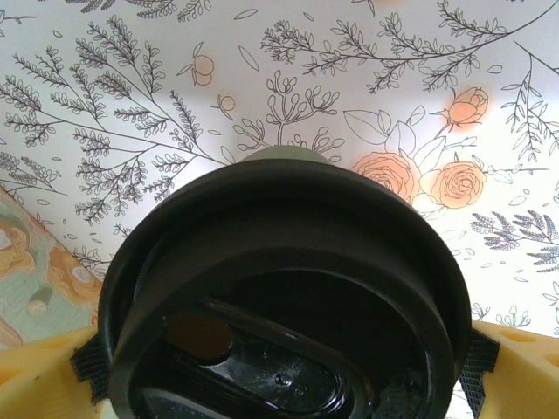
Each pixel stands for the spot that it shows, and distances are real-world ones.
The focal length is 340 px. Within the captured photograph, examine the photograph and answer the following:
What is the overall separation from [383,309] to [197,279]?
0.135ft

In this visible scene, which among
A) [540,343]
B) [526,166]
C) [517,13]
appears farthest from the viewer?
[526,166]

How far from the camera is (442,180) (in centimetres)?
17.9

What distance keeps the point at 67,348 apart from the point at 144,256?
0.084 feet

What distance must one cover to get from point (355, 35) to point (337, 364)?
0.141m

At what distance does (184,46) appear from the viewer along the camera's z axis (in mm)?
159

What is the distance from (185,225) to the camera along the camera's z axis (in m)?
0.081

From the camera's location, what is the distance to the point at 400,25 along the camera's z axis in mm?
154

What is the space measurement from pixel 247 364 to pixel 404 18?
0.156 meters

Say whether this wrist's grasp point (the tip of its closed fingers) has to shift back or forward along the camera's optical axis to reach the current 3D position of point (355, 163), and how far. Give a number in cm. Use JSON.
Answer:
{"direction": "forward", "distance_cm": 8.3}

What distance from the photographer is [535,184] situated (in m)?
0.179

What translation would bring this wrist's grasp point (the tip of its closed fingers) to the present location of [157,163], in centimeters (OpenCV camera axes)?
(-6.6, -5.9, 8.5)

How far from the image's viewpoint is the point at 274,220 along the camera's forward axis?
7.2cm

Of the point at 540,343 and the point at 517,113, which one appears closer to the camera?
the point at 540,343

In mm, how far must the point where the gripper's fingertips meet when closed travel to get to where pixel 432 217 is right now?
128

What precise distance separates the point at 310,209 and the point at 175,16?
130 mm

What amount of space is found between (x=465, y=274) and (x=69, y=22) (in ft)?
0.802

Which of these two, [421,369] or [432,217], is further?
[432,217]

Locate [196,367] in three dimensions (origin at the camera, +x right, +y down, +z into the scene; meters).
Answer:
(-0.021, 0.039, 0.083)

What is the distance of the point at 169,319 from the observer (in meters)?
0.068

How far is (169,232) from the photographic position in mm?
81

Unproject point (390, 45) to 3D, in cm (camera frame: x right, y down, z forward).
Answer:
(5.1, -7.6, 15.7)

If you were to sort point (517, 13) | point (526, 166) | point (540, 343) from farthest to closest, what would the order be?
1. point (526, 166)
2. point (517, 13)
3. point (540, 343)

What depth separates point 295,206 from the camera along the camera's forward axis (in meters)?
0.076

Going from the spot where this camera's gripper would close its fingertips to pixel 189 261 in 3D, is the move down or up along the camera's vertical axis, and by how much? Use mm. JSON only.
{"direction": "up", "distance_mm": 25}

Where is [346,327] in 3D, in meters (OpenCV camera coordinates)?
(0.015, 0.027, 0.077)
